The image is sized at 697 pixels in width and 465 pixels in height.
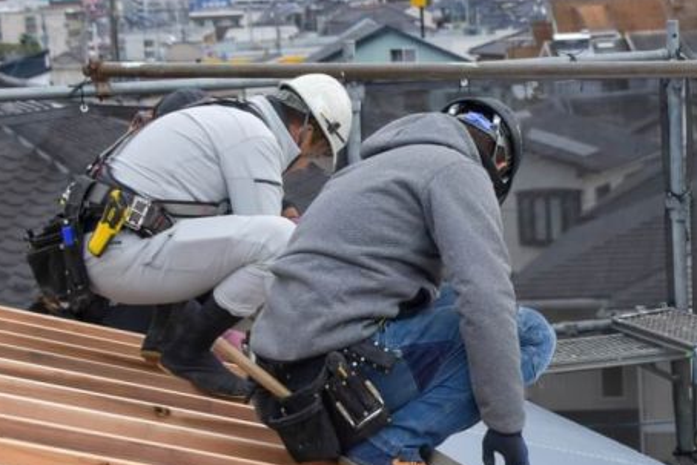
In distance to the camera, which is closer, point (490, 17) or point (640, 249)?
point (640, 249)

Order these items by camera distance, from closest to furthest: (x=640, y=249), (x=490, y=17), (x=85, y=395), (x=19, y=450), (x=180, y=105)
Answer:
(x=19, y=450)
(x=85, y=395)
(x=180, y=105)
(x=640, y=249)
(x=490, y=17)

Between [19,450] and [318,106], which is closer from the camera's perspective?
[19,450]

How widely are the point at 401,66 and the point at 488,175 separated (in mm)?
2774

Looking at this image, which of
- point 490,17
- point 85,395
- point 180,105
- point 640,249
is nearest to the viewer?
point 85,395

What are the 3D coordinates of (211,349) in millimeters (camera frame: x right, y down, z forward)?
(-433, 370, 5484)

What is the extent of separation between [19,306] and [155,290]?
3.31 metres

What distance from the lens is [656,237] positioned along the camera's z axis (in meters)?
7.90

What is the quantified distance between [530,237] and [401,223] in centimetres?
378

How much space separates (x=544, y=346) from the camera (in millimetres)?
4796

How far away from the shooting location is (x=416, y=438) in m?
4.53

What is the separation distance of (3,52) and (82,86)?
48.7 metres

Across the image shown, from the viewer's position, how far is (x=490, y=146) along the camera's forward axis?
4571 millimetres

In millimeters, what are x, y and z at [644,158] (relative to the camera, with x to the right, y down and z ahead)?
(1387, -348, 7965)

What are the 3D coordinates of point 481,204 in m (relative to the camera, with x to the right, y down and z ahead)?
(0.33, -0.07, 4.27)

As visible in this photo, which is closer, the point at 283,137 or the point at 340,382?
the point at 340,382

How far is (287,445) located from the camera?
450 cm

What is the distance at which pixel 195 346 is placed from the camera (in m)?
5.48

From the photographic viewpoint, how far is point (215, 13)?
76152 millimetres

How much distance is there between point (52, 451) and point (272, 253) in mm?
1618

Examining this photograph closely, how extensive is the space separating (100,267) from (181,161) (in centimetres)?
43

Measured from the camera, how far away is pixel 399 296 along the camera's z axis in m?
4.49

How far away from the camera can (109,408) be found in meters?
4.83
